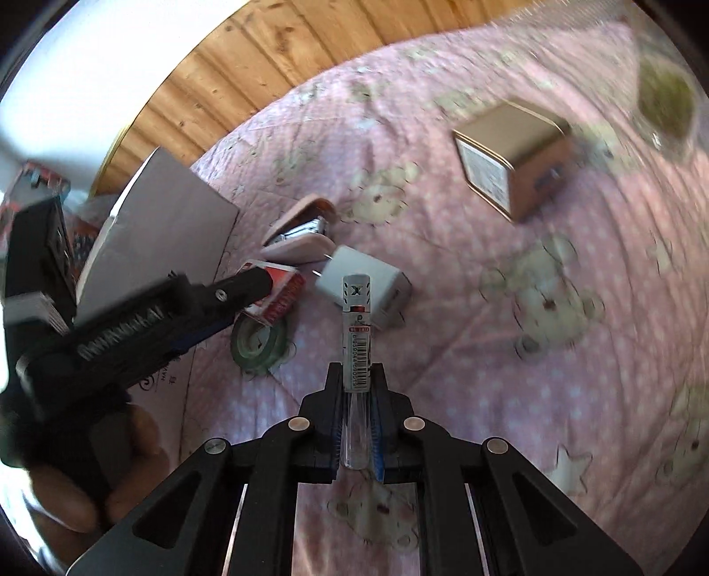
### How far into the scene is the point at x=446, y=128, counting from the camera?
The point at x=446, y=128 sits about 17.3 cm away.

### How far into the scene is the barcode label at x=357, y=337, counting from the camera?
The barcode label at x=357, y=337 sits about 10.6 cm away.

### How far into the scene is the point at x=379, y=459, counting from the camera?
The point at x=379, y=459 sits about 7.1 cm away.

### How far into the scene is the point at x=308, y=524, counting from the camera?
The point at x=308, y=524 sits about 11.5 cm away.

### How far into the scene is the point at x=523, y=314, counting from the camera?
The point at x=523, y=314 sits about 10.9 cm away.

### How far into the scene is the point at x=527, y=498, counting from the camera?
The point at x=527, y=498 sits about 4.7 cm away.

